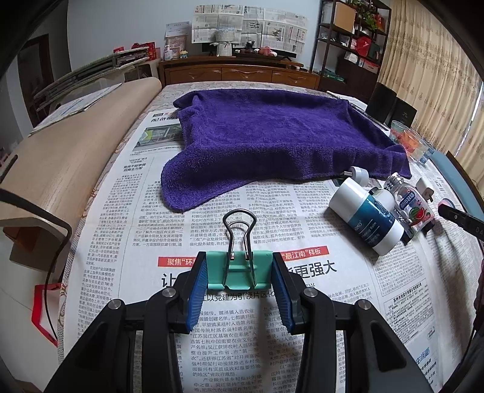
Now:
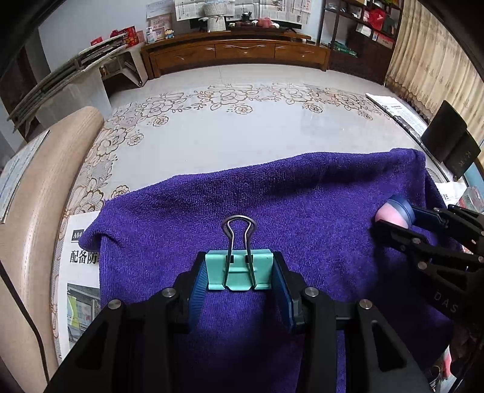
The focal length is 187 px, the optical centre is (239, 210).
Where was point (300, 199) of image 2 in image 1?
[275, 106]
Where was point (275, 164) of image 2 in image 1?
[263, 90]
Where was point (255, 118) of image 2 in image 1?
hidden
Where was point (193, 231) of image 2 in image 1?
[231, 106]
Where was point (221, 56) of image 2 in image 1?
[226, 78]
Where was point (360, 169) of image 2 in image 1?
[302, 99]
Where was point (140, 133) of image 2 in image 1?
hidden
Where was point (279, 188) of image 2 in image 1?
[265, 99]
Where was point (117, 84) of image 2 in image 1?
hidden
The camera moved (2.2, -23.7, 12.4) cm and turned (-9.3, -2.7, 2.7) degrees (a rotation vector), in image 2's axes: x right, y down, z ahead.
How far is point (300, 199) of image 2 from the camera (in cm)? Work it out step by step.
In image 1: (275, 106)
Lens distortion: too large to triangulate
Depth ≈ 14.3 cm
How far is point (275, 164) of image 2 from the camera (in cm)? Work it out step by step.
In image 1: (263, 90)
Lens distortion: too large to triangulate
Depth ≈ 12.4 cm
